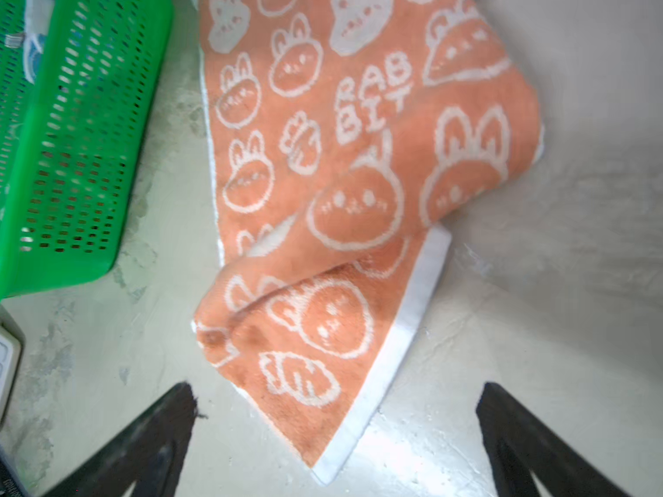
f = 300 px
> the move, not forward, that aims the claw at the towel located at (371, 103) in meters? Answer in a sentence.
The horizontal and vertical correction to target the towel located at (371, 103) is 0.028 meters to the right and 0.072 meters up.
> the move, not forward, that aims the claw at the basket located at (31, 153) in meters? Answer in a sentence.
The horizontal and vertical correction to target the basket located at (31, 153) is 0.224 meters to the left and 0.040 meters up.
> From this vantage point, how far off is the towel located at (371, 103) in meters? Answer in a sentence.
Relative to the camera, the towel located at (371, 103) sits at a depth of 0.206 meters.
